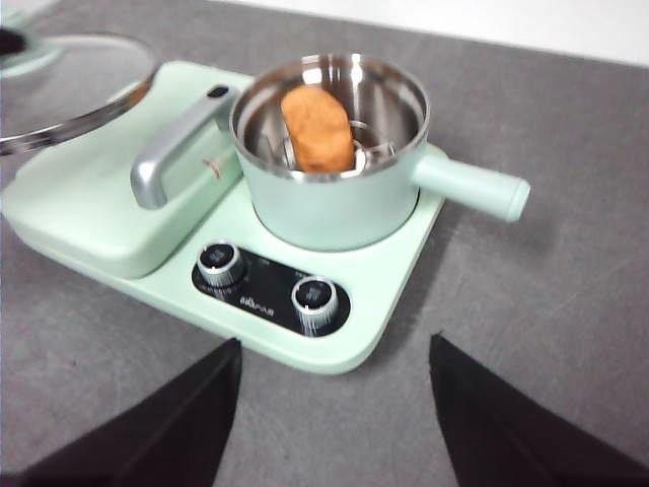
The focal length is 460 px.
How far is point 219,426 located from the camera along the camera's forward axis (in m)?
0.105

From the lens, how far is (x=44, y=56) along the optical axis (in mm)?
384

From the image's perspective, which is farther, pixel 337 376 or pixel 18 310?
pixel 18 310

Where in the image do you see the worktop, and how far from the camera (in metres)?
(568, 304), 0.394 metres

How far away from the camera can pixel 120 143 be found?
0.434 m

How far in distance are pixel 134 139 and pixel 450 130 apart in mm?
351

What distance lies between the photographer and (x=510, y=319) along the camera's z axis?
15.31 inches

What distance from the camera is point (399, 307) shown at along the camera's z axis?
0.404 m

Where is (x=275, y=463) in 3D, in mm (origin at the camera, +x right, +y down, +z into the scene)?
(-41, 159, 331)

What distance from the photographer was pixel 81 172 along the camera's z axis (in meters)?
0.411

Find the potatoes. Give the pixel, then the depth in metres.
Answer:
(317, 127), 0.353 metres

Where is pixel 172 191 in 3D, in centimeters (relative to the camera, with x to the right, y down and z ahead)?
(-13.3, -4.2, 38.1)

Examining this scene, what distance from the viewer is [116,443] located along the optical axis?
0.244 feet

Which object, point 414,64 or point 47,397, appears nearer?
point 47,397

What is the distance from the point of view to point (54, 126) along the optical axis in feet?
1.085

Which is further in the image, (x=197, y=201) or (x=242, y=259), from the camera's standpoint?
(x=197, y=201)

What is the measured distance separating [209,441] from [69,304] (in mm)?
396

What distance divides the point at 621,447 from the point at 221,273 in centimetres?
31.3

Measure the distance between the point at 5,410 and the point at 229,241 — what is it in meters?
0.228
